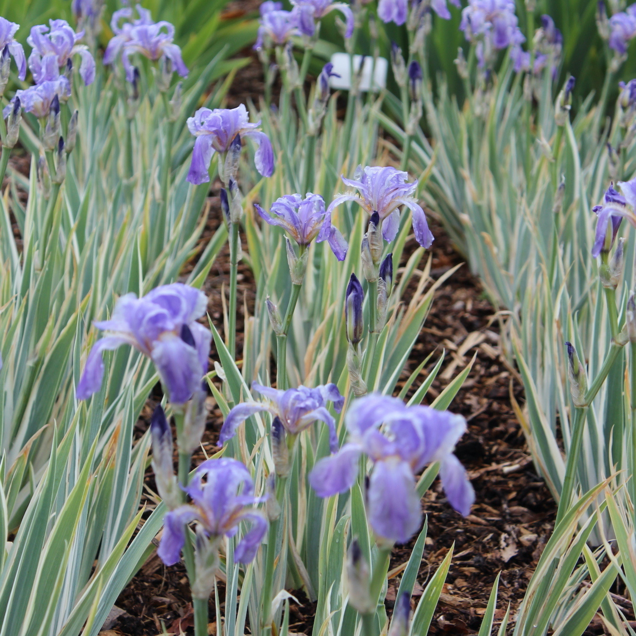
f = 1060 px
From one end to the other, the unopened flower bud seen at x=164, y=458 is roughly 0.064 metres.
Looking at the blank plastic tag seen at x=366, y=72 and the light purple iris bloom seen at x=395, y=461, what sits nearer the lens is the light purple iris bloom.
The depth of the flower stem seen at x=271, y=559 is 0.749 metres.
